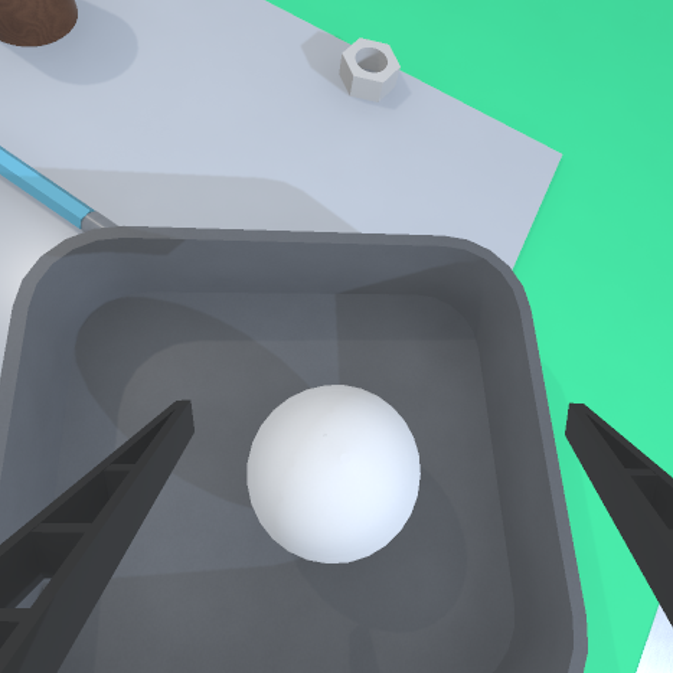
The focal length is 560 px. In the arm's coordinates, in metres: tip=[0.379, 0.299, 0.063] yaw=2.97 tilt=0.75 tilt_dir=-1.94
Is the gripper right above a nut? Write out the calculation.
Nut: at (372, 61)
Going straight down, the gripper lands at: (354, 445)
Error right in the image: about 0.013 m
Error up in the image: about 0.205 m
Image right, in the arm's axes = (cos(yaw), sin(yaw)) = (cos(2.97), sin(2.97)) = (-0.985, 0.171)
Image up, in the arm's axes = (-sin(yaw), cos(yaw)) = (-0.171, -0.985)
Move = error right * image right + error up * image up = 0.013 * (-0.985, 0.171) + 0.205 * (-0.171, -0.985) = (-0.048, -0.200) m
New position = tip + move = (0.379, 0.299) + (-0.048, -0.200) = (0.331, 0.099) m
Distance to move = sqrt((-0.048)^2 + (-0.200)^2) = 0.206 m
Lined up (within 0.02 m)? 0.206 >= 0.02, so no
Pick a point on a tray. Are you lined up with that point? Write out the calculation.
Tray: at (237, 362)
Going straight down, the gripper lands at: (354, 445)
Error right in the image: about -0.039 m
Error up in the image: about 0.040 m
Image right, in the arm's axes = (cos(yaw), sin(yaw)) = (cos(2.97), sin(2.97)) = (-0.985, 0.171)
Image up, in the arm's axes = (-sin(yaw), cos(yaw)) = (-0.171, -0.985)
Move = error right * image right + error up * image up = -0.039 * (-0.985, 0.171) + 0.040 * (-0.171, -0.985) = (0.032, -0.046) m
New position = tip + move = (0.379, 0.299) + (0.032, -0.046) = (0.411, 0.253) m
Distance to move = sqrt(0.032^2 + (-0.046)^2) = 0.056 m
Lined up (within 0.02 m)? 0.056 >= 0.02, so no
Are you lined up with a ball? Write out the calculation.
Ball: at (333, 474)
Going straight down, the gripper lands at: (354, 445)
Error right in the image: about -0.006 m
Error up in the image: about -0.008 m
Image right, in the arm's axes = (cos(yaw), sin(yaw)) = (cos(2.97), sin(2.97)) = (-0.985, 0.171)
Image up, in the arm's axes = (-sin(yaw), cos(yaw)) = (-0.171, -0.985)
Move = error right * image right + error up * image up = -0.006 * (-0.985, 0.171) + (-0.008) * (-0.171, -0.985) = (0.007, 0.007) m
New position = tip + move = (0.379, 0.299) + (0.007, 0.007) = (0.386, 0.306) m
Distance to move = sqrt(0.007^2 + 0.007^2) = 0.010 m
Lined up (within 0.02 m)? 0.010 < 0.02, so yes
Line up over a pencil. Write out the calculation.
Pencil: at (6, 163)
Going straight down, the gripper lands at: (354, 445)
Error right in the image: about -0.139 m
Error up in the image: about 0.117 m
Image right, in the arm's axes = (cos(yaw), sin(yaw)) = (cos(2.97), sin(2.97)) = (-0.985, 0.171)
Image up, in the arm's axes = (-sin(yaw), cos(yaw)) = (-0.171, -0.985)
Move = error right * image right + error up * image up = -0.139 * (-0.985, 0.171) + 0.117 * (-0.171, -0.985) = (0.117, -0.139) m
New position = tip + move = (0.379, 0.299) + (0.117, -0.139) = (0.496, 0.160) m
Distance to move = sqrt(0.117^2 + (-0.139)^2) = 0.182 m
Lined up already (within 0.02 m)? 0.182 >= 0.02, so no
